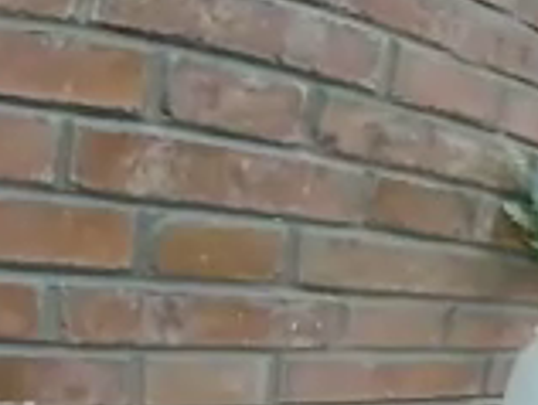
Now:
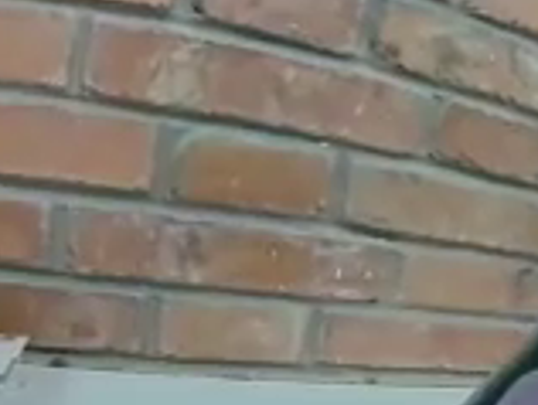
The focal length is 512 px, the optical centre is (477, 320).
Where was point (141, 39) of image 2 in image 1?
[118, 139]
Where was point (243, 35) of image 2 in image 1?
[206, 133]
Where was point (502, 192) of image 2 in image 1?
[428, 247]
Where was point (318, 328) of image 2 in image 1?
[279, 373]
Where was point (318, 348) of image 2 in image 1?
[280, 391]
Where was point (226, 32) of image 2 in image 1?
[191, 131]
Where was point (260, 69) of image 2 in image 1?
[222, 161]
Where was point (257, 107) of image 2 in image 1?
[220, 193]
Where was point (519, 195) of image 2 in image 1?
[442, 249]
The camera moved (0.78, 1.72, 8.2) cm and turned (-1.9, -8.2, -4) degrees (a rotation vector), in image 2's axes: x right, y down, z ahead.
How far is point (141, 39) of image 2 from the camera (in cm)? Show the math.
In image 1: (118, 139)
Lens distortion: too large to triangulate
Depth ~ 26.6 cm
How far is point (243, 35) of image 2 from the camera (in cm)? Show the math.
In image 1: (206, 133)
Lens distortion: too large to triangulate
Depth ~ 29.4 cm
